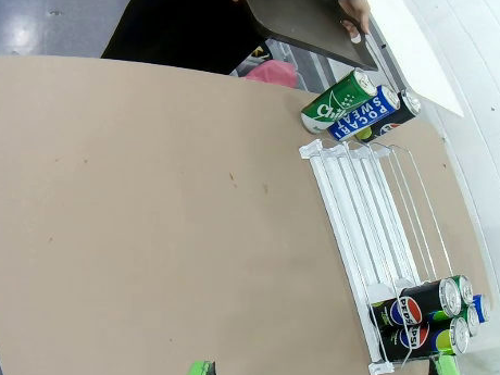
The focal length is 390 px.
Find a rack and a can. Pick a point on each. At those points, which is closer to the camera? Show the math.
Rack: pixel (364, 178), depth: about 70.7 cm
Can: pixel (354, 89), depth: about 55.1 cm
Compare the depths: 55.1 < 70.7
Closer to the camera: can
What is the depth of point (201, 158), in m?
0.48
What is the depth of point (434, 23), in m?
1.76
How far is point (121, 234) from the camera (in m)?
0.39
